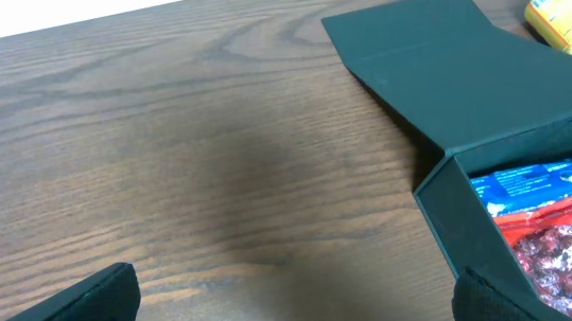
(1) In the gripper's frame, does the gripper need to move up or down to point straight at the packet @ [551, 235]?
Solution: Down
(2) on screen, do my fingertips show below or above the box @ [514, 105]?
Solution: Below
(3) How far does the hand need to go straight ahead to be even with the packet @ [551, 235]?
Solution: Roughly 14.7 centimeters
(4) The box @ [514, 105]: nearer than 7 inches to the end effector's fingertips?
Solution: No
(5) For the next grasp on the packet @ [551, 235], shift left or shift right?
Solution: Right
